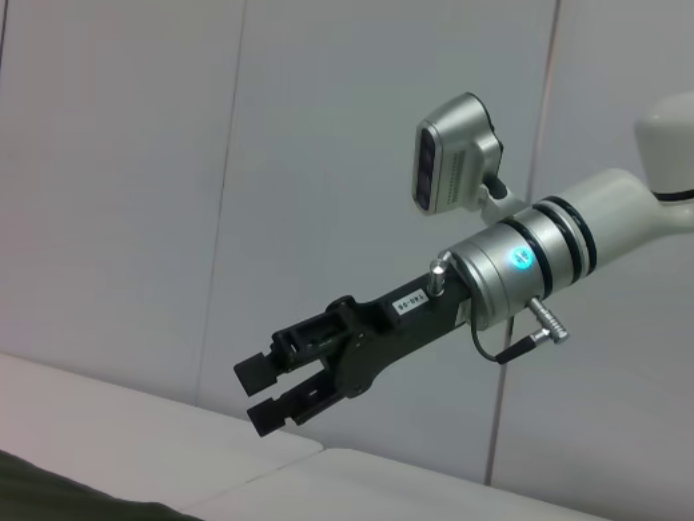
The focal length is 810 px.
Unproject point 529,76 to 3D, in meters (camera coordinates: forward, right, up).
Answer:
(0.830, 0.185, 0.186)

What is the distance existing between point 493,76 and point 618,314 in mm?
272

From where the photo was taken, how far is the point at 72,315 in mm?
1076

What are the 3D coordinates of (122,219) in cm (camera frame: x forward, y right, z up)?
(104.4, -28.8, 5.2)

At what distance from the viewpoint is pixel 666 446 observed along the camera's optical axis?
0.773m

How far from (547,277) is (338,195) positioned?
1.370 feet

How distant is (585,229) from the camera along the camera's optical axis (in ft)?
1.763

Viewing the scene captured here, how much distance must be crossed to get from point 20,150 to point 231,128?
1.076ft

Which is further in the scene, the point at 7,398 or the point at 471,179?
the point at 7,398

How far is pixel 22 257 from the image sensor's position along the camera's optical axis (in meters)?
1.107

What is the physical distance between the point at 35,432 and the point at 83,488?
18.8 cm

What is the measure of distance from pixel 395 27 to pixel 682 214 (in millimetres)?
442

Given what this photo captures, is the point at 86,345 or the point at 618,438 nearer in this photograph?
the point at 618,438

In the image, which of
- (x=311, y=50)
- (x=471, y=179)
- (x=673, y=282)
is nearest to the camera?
(x=471, y=179)

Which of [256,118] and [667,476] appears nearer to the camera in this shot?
[667,476]

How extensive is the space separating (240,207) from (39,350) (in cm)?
36.4

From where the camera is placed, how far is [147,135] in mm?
1026

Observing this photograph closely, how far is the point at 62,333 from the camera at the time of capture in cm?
108.3

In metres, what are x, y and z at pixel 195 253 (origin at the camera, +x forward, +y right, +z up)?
(1.000, -0.187, 0.009)

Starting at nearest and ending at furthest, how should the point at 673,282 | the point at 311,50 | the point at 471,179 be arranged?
the point at 471,179
the point at 673,282
the point at 311,50

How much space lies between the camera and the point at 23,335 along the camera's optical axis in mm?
1109

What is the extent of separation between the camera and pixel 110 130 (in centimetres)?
104.8

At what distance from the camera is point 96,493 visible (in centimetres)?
64.6
